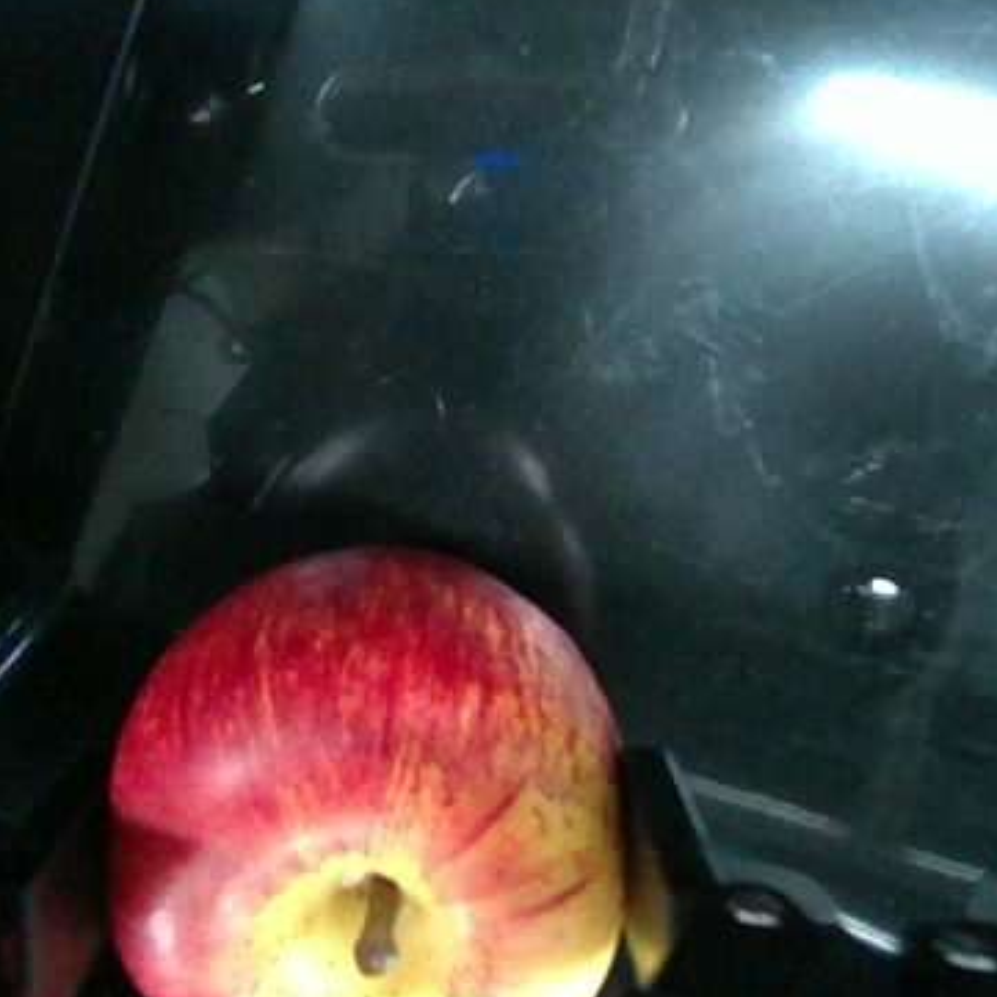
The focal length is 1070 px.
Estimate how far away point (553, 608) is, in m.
0.182
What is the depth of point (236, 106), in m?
0.164
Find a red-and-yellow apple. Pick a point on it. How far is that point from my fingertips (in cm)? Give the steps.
Where the fingertips would meet: pixel (372, 825), depth ≈ 16.4 cm
Red-and-yellow apple: pixel (368, 838), depth ≈ 12.8 cm
Forward = object depth - fingertip depth = 12.8 - 16.4 = -3.6 cm
Right of the fingertips ≈ 0.2 cm
Down from the fingertips ≈ -1.2 cm
Total distance = sqrt(forward^2 + right^2 + down^2) = sqrt((-3.6)^2 + 0.2^2 + (-1.2)^2) = 3.8 cm
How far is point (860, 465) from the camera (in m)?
0.169
